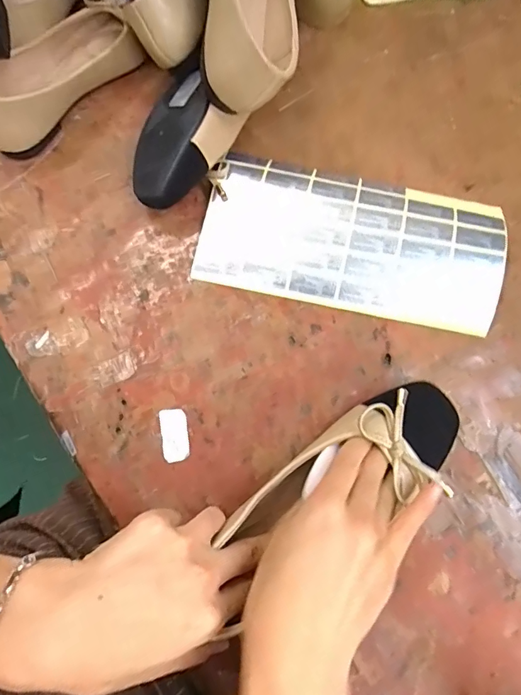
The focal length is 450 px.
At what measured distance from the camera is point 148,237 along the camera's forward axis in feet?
1.314

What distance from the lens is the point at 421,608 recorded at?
315mm

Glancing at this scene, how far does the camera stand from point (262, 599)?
23.7 centimetres

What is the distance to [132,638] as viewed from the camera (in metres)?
0.232

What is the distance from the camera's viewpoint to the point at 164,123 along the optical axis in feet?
1.251

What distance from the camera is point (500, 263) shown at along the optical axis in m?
0.355

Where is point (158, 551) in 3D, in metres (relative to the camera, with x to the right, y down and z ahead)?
(-0.056, 0.113, 0.250)

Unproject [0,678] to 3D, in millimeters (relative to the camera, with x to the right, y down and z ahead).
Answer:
(-121, 154, 214)

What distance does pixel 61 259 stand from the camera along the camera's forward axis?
15.80 inches

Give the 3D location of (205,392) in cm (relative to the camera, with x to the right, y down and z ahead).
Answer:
(-4.4, 3.6, 36.0)

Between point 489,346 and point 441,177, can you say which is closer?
point 489,346

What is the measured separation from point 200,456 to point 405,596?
0.584 ft

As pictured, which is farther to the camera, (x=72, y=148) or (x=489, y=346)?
(x=72, y=148)

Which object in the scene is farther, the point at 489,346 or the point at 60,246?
the point at 60,246

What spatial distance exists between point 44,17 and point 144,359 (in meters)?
0.337

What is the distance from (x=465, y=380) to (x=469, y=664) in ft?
0.646

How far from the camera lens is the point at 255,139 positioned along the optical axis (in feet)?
1.391

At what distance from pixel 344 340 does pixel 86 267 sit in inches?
9.32

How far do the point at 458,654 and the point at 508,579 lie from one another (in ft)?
0.202

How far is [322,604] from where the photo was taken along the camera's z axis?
0.231m

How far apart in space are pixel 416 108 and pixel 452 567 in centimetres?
40.1
